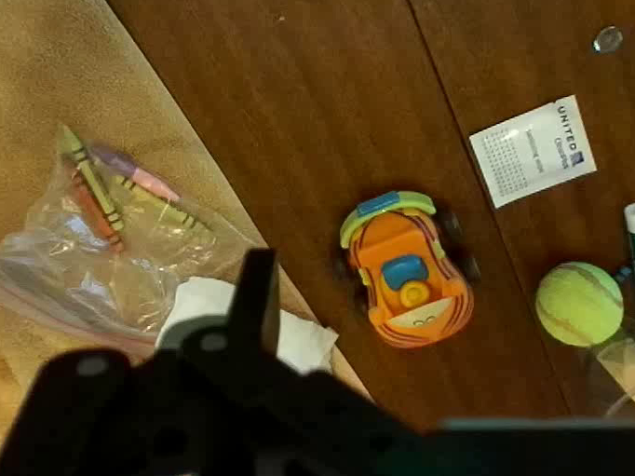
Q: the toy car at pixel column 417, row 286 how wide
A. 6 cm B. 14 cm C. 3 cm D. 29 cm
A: A
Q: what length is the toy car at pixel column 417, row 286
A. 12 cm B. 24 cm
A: A
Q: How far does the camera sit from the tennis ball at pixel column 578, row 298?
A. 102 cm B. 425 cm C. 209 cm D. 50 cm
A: D
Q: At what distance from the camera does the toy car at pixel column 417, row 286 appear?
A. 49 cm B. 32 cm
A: A
